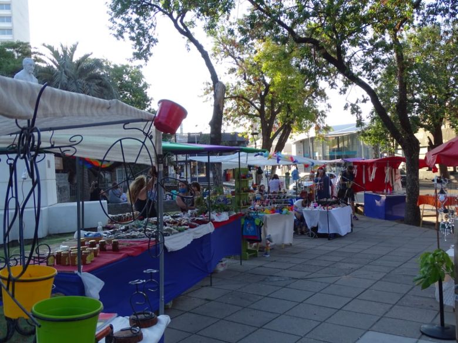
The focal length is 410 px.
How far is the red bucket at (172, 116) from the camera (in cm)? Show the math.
Endpoints: (176, 102), (161, 132)
Physical span ~ 28.3 cm
Span in pixels = sqrt((176 - 161)**2 + (132 - 102)**2) = 34 px
Depth = focal length * physical span / span in pixels = 410 * 28.3 / 34 = 341.3 cm
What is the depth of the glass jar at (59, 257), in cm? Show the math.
Endpoints: (58, 251), (58, 264)
Physical span ~ 13.4 cm
Span in pixels = 264 - 251 = 13 px
Depth = focal length * physical span / span in pixels = 410 * 13.4 / 13 = 422.6 cm
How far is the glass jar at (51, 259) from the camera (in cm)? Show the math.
Endpoints: (51, 252), (51, 266)
Physical span ~ 13.4 cm
Span in pixels = 266 - 252 = 14 px
Depth = focal length * physical span / span in pixels = 410 * 13.4 / 14 = 392.4 cm
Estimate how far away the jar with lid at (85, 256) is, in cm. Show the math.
Endpoints: (85, 250), (86, 264)
Physical span ~ 14.2 cm
Span in pixels = sqrt((86 - 85)**2 + (264 - 250)**2) = 14 px
Depth = focal length * physical span / span in pixels = 410 * 14.2 / 14 = 415.9 cm
